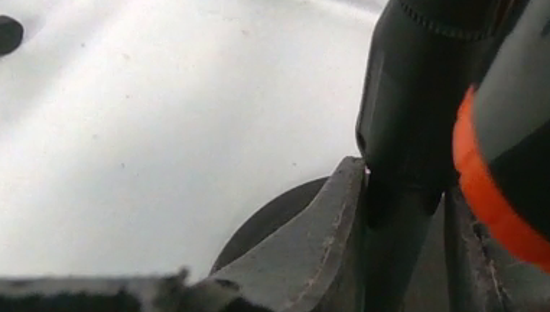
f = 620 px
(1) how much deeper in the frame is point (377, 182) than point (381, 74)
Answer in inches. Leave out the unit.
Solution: 0.8
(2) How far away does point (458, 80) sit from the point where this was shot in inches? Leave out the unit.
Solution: 3.6
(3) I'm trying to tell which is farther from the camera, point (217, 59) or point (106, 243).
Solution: point (217, 59)
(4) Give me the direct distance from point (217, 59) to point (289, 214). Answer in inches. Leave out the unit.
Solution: 3.4
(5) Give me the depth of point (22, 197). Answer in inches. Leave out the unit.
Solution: 9.6
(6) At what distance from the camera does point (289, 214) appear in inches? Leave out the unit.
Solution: 9.3
